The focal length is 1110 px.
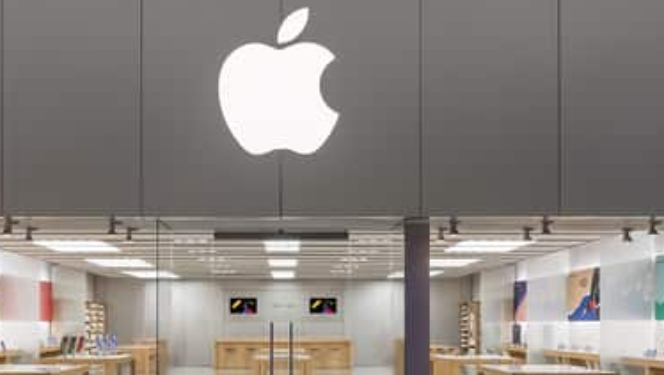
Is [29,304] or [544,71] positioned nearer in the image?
[544,71]

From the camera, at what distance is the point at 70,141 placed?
1089 centimetres

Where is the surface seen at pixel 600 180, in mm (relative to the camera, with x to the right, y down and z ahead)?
(2651, -71, 11168)

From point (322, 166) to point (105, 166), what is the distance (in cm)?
214

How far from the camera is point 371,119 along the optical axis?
36.3 feet

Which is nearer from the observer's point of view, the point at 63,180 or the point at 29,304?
the point at 63,180

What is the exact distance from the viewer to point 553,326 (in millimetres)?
20461

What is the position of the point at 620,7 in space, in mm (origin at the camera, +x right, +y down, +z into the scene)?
(2854, -1779, 11212)

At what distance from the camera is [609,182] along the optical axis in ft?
36.6

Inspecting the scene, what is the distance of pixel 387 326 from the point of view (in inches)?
466

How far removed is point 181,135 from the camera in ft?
35.9

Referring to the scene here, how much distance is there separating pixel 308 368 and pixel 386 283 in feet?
4.94

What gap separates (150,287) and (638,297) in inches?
336

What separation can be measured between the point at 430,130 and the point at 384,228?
3.72 ft

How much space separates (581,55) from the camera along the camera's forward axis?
36.7ft

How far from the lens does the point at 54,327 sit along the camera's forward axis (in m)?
15.2

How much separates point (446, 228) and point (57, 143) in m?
4.33

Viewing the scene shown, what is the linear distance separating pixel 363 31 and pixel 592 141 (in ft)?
8.24

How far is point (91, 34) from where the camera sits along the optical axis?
1094 centimetres

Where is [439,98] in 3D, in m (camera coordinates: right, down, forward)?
(1.06, -0.88, 11.09)
